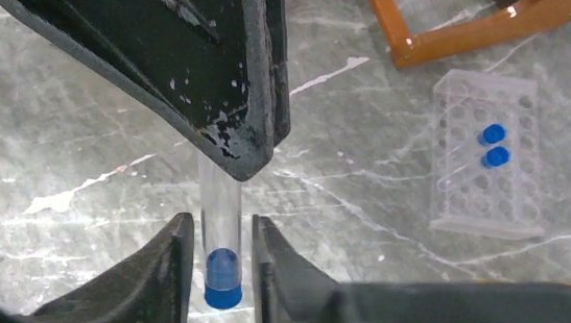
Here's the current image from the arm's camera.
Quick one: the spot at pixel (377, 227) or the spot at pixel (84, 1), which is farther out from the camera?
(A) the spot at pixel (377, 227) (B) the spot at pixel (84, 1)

(A) the spot at pixel (377, 227)

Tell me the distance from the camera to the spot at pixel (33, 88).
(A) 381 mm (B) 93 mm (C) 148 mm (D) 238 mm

(A) 381 mm

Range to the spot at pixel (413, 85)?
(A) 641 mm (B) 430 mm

(B) 430 mm

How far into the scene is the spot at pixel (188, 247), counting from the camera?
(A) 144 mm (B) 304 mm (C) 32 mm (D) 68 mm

(A) 144 mm

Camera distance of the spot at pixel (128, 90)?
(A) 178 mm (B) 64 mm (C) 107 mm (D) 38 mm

(C) 107 mm

